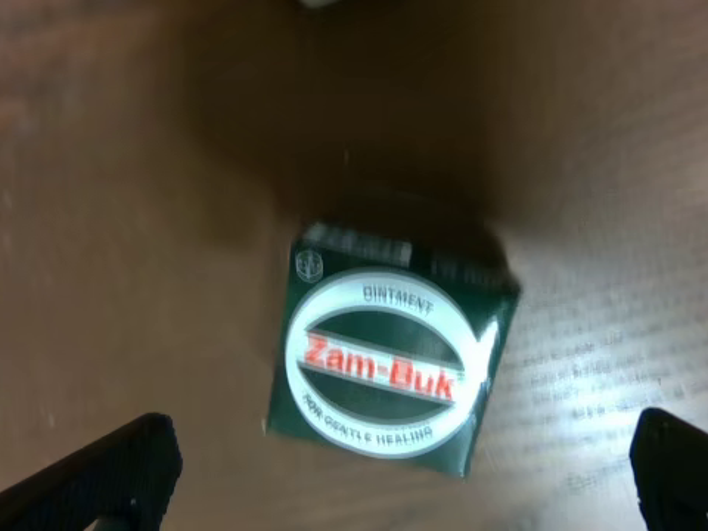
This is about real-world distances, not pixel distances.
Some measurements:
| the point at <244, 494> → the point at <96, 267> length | 10 centimeters |
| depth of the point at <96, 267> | 18 centimeters |
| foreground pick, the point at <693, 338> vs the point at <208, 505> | the point at <693, 338> |
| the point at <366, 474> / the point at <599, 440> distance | 8 centimeters |
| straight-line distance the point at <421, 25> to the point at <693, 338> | 13 centimeters |
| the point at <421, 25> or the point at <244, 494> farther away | the point at <244, 494> |
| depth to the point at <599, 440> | 15 centimeters |
